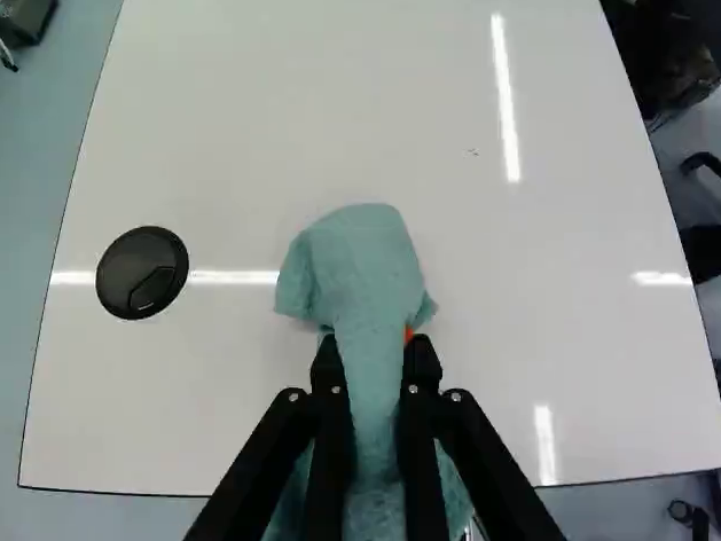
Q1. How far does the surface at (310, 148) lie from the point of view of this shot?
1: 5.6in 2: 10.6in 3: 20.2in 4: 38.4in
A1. 2

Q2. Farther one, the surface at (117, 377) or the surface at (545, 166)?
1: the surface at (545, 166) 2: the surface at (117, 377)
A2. 1

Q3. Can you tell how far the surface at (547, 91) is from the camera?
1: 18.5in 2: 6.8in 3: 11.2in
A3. 3

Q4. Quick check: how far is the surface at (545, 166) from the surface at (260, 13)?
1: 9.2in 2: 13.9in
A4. 2

